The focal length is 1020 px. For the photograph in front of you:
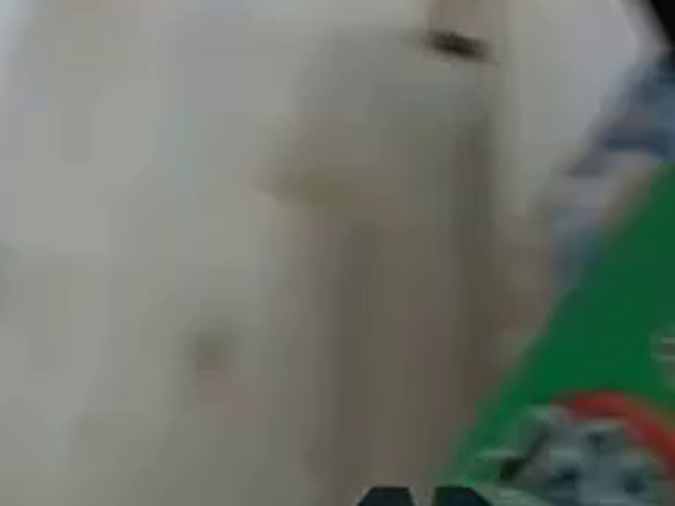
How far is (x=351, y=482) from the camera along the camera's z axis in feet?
0.904

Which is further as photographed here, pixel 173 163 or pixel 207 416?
pixel 173 163

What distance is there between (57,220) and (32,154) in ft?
0.086

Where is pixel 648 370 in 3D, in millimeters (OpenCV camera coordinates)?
(42, 16, 138)

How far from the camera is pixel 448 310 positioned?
330mm

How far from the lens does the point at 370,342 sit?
1.018 feet

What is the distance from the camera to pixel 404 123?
38.2 cm

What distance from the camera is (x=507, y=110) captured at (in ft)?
1.093

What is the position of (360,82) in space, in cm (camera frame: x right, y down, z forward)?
(0.9, -6.3, 39.0)

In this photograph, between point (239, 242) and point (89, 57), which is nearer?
point (239, 242)

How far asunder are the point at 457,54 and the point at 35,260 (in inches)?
8.02

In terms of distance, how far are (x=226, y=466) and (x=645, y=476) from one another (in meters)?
0.148

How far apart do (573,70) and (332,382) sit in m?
0.144

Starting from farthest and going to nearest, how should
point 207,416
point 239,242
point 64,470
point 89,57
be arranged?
point 89,57
point 239,242
point 207,416
point 64,470

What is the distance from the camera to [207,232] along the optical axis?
317 mm

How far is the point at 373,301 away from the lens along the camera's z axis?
32.1cm

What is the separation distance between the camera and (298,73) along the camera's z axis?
1.249 ft

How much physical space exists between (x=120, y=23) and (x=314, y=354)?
0.145m

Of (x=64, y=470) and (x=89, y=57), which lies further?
(x=89, y=57)

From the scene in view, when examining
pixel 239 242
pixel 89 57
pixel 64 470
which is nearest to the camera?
pixel 64 470

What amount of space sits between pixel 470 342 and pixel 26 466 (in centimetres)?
14.3

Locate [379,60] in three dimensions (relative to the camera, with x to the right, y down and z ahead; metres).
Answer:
(0.016, -0.073, 0.403)

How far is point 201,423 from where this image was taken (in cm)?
27.3
